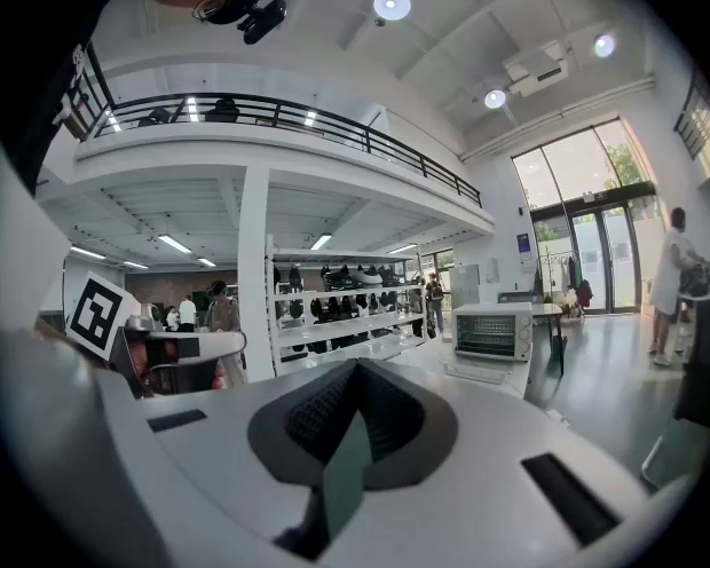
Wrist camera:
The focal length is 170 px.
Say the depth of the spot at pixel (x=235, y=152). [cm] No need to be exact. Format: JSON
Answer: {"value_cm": 125}
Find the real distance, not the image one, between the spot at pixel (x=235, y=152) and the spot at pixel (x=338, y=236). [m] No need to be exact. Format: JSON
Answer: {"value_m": 3.05}
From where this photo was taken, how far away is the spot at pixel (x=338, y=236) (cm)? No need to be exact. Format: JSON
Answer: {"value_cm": 419}
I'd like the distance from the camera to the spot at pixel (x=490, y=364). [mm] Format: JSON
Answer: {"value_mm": 686}
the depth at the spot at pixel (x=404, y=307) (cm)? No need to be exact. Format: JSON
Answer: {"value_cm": 256}
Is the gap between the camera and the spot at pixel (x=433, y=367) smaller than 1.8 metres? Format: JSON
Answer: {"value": true}
